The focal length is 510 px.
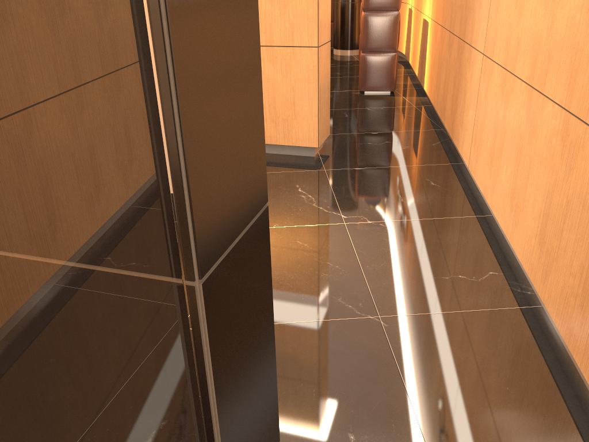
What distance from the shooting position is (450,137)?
490 centimetres

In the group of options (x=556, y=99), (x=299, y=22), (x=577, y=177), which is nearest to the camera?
(x=577, y=177)

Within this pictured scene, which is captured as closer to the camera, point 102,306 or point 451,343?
point 102,306

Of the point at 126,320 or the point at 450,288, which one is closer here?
the point at 126,320

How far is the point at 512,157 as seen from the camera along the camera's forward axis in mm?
2815

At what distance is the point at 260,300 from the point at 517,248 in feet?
5.97

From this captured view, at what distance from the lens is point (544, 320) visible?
2.36 m

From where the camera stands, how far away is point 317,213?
11.3 ft

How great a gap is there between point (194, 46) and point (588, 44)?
5.59 ft

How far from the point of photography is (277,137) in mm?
4477

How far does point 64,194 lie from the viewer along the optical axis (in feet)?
1.86

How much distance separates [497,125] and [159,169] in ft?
9.05

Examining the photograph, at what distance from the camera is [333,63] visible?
9.05 meters

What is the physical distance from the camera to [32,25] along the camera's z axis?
504mm

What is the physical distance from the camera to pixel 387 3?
6.21m

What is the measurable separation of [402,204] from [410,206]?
2.4 inches

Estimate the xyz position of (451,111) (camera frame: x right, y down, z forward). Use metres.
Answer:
(1.42, -0.99, 4.62)

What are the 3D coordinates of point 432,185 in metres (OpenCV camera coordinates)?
(1.05, -0.27, 3.86)

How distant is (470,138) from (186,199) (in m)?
3.32

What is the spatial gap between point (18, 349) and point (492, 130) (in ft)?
10.5

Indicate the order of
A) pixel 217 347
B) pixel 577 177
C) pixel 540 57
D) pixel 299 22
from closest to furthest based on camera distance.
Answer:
pixel 217 347, pixel 577 177, pixel 540 57, pixel 299 22

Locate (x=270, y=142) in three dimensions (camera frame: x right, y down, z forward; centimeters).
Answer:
(-21, -70, 452)
